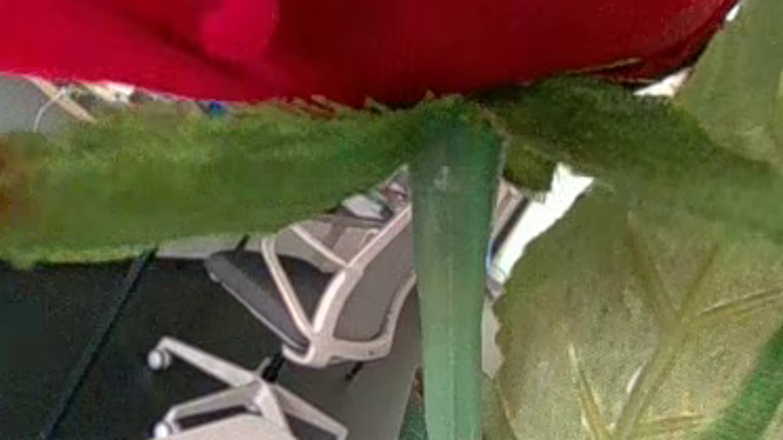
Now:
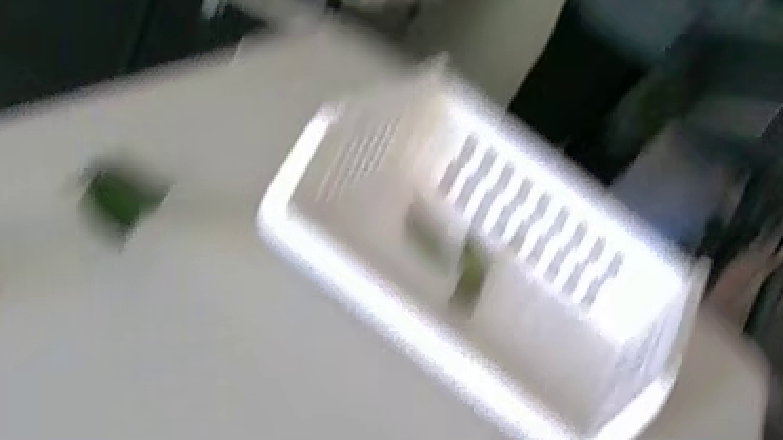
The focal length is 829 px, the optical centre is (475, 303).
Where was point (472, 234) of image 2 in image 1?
out of view
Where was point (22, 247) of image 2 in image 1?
out of view
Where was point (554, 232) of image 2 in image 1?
out of view
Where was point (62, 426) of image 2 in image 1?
out of view
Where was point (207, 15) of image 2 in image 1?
[148, 370]
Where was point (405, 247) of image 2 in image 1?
out of view
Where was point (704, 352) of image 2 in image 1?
out of view
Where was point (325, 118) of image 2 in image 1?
out of view
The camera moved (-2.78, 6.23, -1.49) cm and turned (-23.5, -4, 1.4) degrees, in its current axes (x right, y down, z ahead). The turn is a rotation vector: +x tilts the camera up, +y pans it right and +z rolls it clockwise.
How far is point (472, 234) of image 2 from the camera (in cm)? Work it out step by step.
Same point in image 1: out of view, so can't triangulate
Depth ≈ 89.7 cm
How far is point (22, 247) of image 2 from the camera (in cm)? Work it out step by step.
Same point in image 1: out of view, so can't triangulate
Depth ≈ 58.0 cm
